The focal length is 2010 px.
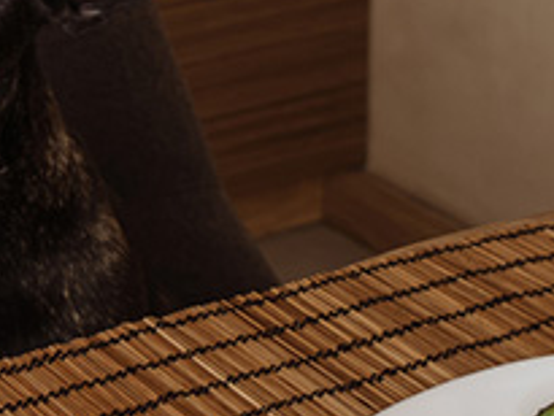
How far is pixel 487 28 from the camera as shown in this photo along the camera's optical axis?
290cm

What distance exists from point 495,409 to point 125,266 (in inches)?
17.9

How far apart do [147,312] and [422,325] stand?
0.33 metres

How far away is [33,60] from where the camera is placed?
122 centimetres

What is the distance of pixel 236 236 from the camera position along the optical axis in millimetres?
1601

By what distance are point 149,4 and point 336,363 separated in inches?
25.7

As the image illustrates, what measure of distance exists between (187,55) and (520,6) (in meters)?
0.47

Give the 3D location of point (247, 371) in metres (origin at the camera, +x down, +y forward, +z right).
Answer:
(0.08, 0.97, -0.01)

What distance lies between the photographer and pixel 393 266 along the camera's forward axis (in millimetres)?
1092

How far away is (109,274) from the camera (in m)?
1.23

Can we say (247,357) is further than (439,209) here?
No

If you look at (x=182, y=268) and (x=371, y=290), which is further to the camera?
(x=182, y=268)

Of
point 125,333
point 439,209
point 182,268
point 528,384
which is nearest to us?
point 528,384

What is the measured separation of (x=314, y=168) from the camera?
316 centimetres

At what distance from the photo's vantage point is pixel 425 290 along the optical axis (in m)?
1.06

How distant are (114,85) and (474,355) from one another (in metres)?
0.64

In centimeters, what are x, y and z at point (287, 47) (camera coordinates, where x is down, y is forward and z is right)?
(-24, 303, 2)

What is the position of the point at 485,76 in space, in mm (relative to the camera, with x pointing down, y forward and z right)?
(-188, 2928, 293)

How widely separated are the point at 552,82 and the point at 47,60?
1.39 metres

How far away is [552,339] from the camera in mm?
1004

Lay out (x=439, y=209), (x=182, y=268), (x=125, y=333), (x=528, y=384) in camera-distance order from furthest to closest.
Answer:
(x=439, y=209), (x=182, y=268), (x=125, y=333), (x=528, y=384)

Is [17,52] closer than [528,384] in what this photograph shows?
No

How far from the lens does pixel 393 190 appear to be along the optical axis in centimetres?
313
